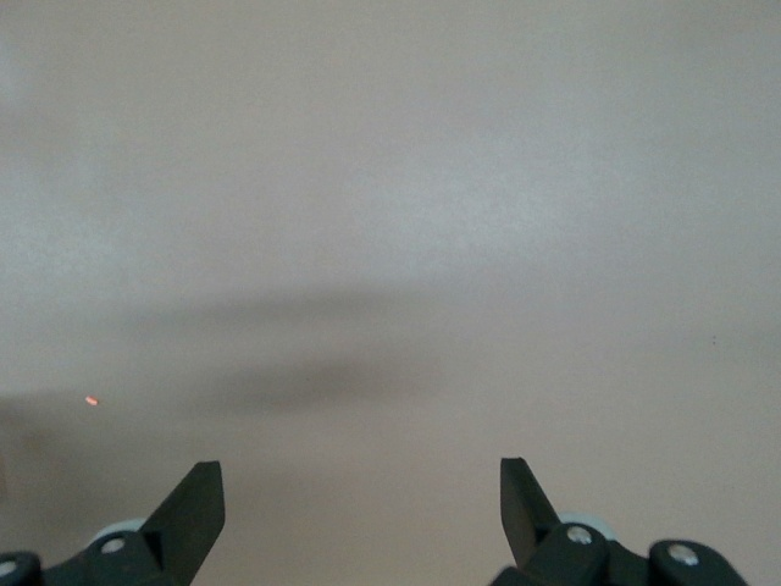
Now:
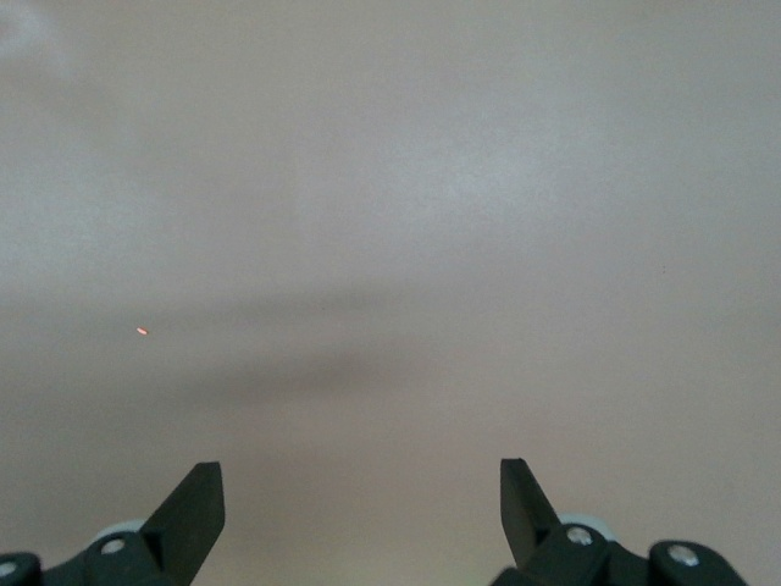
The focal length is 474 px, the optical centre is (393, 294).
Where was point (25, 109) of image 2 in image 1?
out of view
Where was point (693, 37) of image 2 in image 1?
[749, 72]
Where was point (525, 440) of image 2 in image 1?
hidden
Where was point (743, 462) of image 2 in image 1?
out of view
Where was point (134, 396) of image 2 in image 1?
[76, 481]
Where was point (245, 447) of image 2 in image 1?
hidden
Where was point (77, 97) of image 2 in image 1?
[17, 129]
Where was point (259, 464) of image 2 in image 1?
[222, 566]
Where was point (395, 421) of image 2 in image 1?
[387, 519]
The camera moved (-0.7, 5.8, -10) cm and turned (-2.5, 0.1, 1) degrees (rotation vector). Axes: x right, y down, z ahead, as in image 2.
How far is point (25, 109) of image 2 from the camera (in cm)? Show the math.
Match in image 1: out of view, so can't triangulate
Depth by eye: about 60.2 cm
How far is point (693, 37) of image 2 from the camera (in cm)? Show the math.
Match in image 1: (749, 72)
Lens distortion: small
Corrected for the turn = (749, 72) rotated by (2.5, -0.1, -1) degrees = (751, 40)
Shift in x = 751 - 693 = 58 px
Pixels from centre = 751 - 393 = 358 px
Depth = (focal length * move right - pixels from centre * move ahead) / shift = (474 * (-0.7) - 358 * (-10)) / 58 = (-331.8 - (-3580)) / 58 = 3248.2 / 58 = 56.0 cm
